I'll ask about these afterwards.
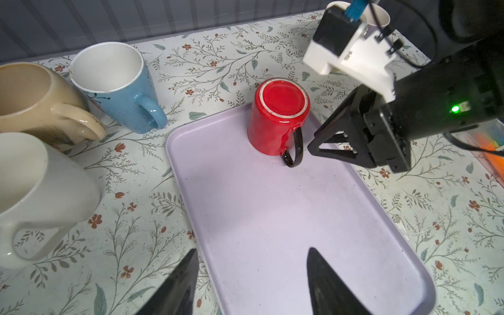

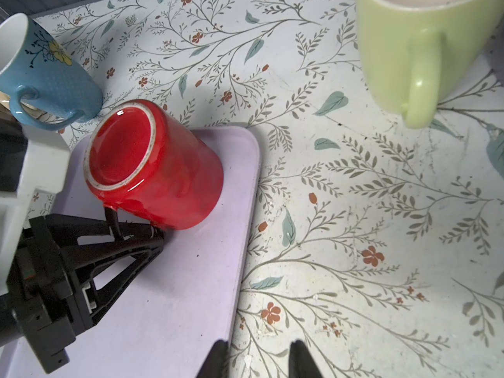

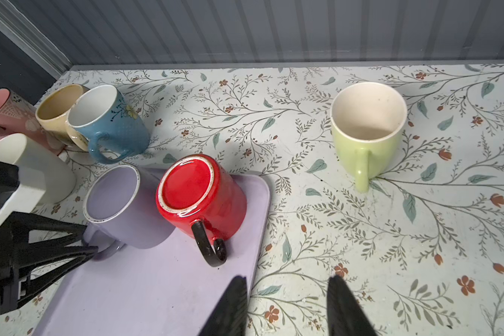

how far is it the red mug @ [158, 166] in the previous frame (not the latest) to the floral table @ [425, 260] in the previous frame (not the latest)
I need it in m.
0.199

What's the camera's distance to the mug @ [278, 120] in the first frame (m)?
0.236

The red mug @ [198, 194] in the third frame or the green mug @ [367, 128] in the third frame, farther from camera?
green mug

